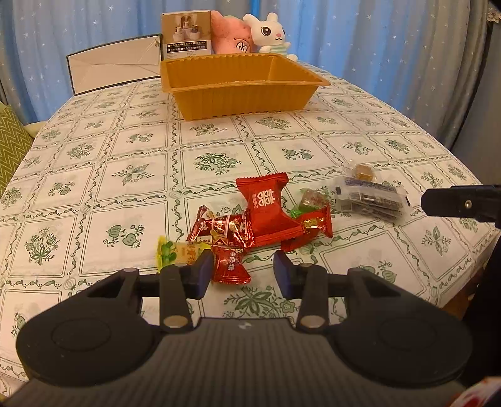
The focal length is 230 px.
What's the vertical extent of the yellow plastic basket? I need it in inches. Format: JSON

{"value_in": 2.4}

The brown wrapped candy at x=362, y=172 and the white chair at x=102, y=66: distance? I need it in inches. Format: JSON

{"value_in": 25.2}

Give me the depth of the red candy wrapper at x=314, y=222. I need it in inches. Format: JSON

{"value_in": 7.0}

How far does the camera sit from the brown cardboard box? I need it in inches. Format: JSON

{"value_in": 19.4}

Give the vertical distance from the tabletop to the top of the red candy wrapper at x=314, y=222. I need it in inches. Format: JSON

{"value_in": 1.0}

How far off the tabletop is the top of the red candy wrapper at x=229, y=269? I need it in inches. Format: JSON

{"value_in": 0.7}

